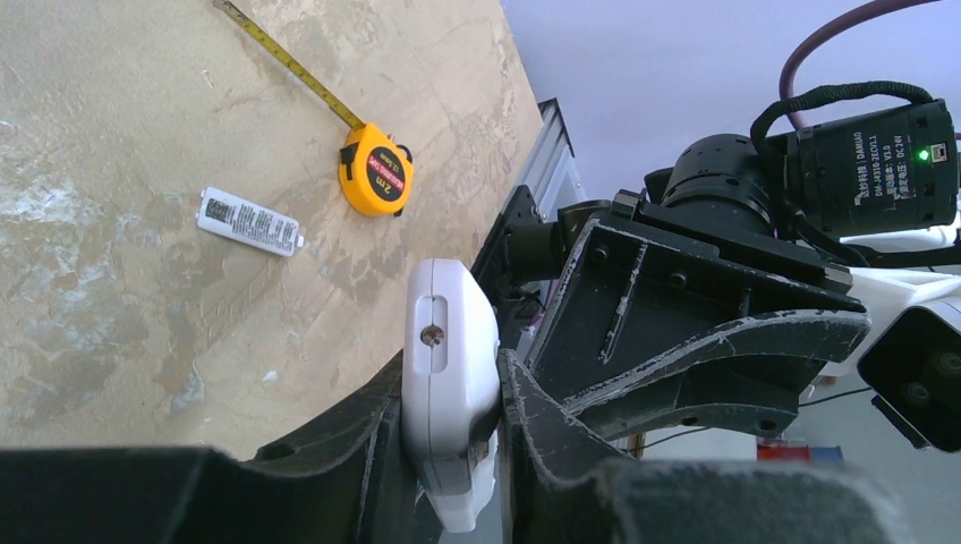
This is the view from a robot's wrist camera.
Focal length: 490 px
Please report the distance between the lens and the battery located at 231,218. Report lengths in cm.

26.6 centimetres.

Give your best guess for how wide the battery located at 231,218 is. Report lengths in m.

0.023 metres.

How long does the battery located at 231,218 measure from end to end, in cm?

6.0 centimetres.

